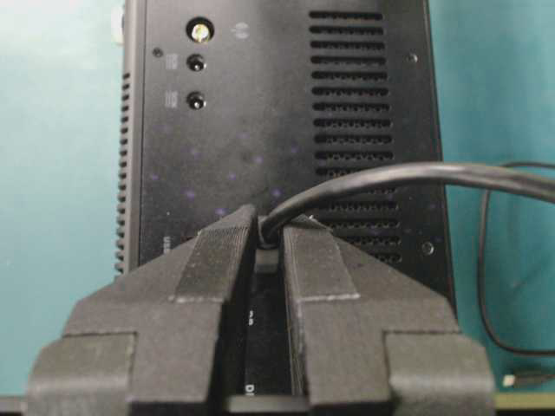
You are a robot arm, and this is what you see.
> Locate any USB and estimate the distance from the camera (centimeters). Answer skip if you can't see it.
(416, 173), 14 cm
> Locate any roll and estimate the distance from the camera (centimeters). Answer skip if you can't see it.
skip
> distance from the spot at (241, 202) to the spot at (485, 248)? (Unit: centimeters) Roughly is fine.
25
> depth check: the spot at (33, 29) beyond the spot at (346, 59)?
yes
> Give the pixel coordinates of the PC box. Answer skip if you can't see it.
(261, 130)
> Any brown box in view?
no
